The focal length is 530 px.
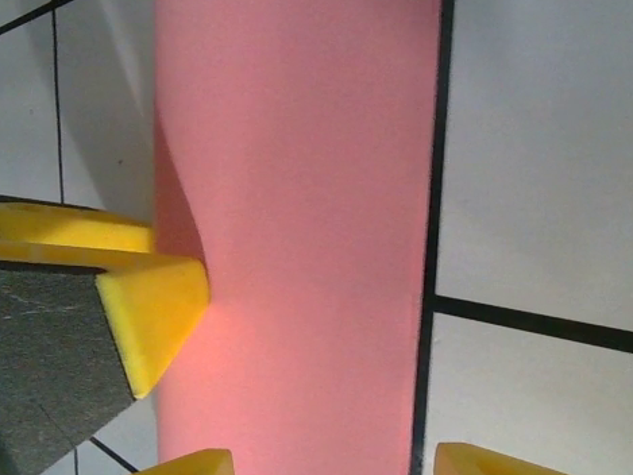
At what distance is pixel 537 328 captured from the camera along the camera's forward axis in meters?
0.10

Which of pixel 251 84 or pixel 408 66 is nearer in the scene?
pixel 408 66

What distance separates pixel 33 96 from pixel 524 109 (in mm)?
248

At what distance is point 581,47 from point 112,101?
0.570ft

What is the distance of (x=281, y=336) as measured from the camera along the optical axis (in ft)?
0.51

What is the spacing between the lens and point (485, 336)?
0.365 feet

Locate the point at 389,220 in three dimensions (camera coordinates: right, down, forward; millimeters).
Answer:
(17, -4, 127)

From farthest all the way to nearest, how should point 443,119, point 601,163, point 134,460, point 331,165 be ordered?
point 134,460, point 331,165, point 443,119, point 601,163

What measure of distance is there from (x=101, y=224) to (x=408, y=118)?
10.9 centimetres

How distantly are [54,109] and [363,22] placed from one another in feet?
0.59

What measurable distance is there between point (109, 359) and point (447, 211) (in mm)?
87

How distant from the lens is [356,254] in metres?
0.13

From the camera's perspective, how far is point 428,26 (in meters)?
0.12

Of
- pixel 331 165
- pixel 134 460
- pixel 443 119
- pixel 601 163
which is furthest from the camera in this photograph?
pixel 134 460

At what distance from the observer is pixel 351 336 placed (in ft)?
0.45

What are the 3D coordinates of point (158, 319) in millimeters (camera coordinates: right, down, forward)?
(-41, 21, 138)

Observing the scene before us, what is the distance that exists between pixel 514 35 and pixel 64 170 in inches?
8.35

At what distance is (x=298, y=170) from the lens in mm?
146

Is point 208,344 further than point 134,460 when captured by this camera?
No

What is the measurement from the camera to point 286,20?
0.15 meters

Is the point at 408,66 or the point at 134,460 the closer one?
the point at 408,66

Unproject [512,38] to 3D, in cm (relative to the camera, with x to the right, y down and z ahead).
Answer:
(3.8, -3.8, 10.5)

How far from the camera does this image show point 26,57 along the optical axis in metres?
0.27
